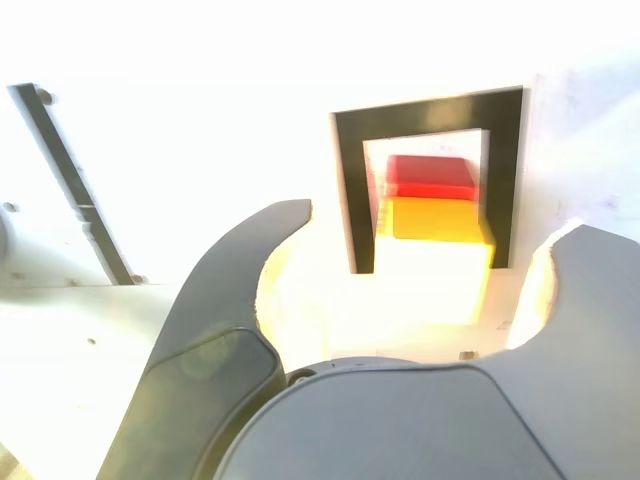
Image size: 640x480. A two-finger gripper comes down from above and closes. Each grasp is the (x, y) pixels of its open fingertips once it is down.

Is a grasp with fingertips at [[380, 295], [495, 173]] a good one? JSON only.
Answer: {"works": true}

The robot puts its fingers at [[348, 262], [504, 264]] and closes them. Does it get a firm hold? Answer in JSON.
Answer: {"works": true}

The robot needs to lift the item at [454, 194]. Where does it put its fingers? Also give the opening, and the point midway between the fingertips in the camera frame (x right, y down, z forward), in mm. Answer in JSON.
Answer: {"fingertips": [[357, 236], [496, 244]], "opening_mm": 64, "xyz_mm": [52, 0, 186]}

